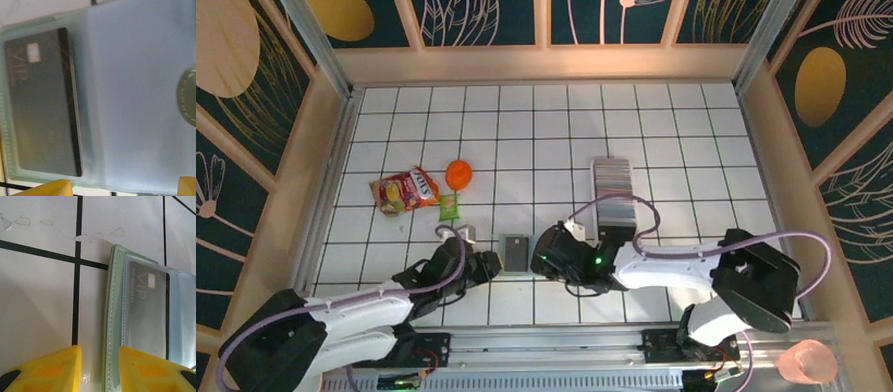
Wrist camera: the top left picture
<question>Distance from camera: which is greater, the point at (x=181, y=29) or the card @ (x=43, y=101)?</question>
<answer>The card @ (x=43, y=101)</answer>
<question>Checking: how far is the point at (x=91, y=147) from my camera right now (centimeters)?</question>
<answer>13.2 centimeters</answer>
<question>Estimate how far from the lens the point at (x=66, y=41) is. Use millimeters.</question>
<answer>134 millimeters</answer>
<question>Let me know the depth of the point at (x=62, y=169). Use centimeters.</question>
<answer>14.4 centimeters</answer>
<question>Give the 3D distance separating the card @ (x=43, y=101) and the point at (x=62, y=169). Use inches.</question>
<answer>1.7 inches</answer>
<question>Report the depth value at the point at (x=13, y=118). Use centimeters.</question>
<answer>16.6 centimeters</answer>
